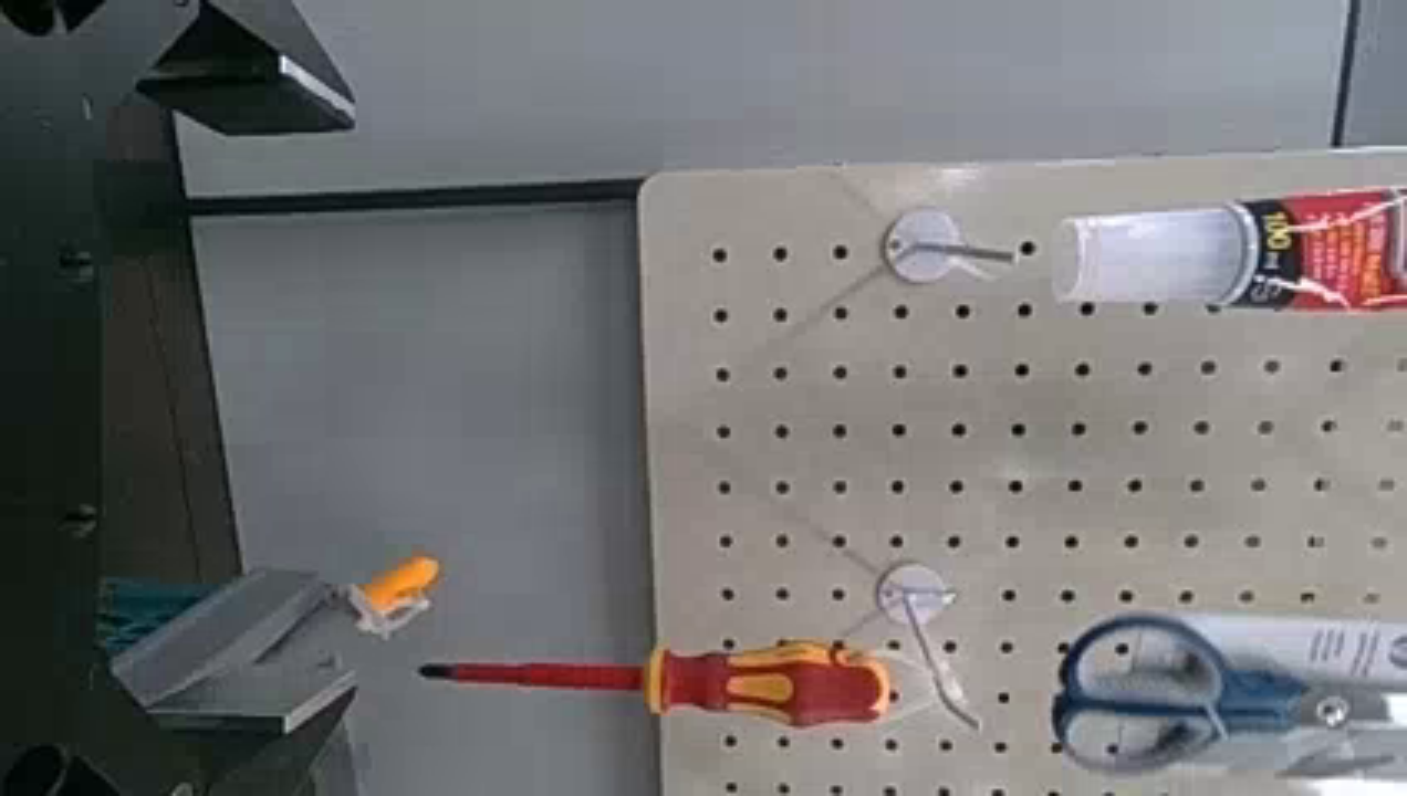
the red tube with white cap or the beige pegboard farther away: the beige pegboard
